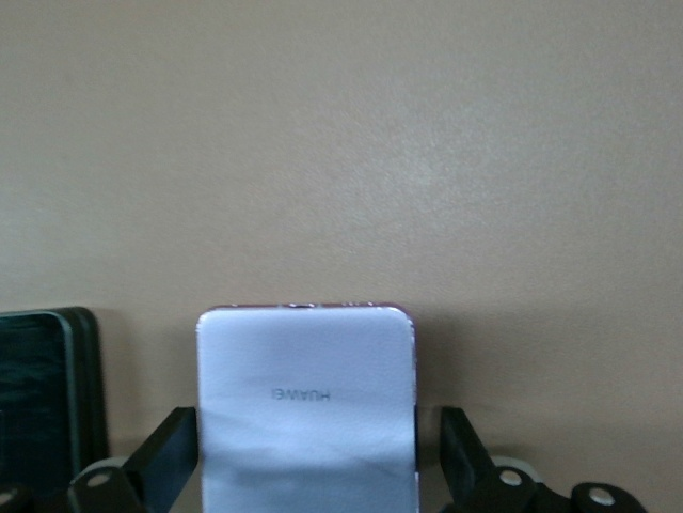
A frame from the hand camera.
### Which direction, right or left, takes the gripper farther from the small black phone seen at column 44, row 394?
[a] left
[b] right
b

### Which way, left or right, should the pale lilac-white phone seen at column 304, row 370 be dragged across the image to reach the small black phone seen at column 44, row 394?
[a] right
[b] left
b

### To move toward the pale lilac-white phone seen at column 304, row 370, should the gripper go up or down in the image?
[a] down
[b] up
b

